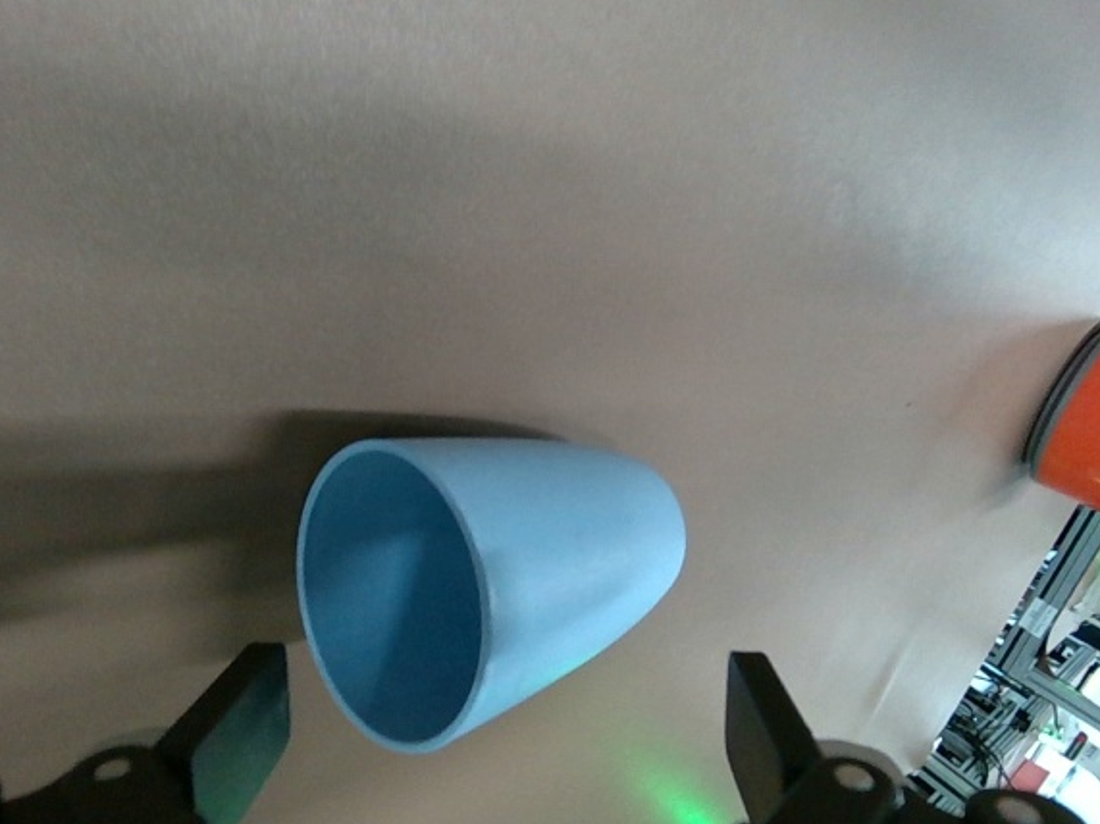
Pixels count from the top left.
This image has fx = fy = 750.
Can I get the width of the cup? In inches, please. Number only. 2.8
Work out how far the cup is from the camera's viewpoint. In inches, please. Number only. 7.4
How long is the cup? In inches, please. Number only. 4.4
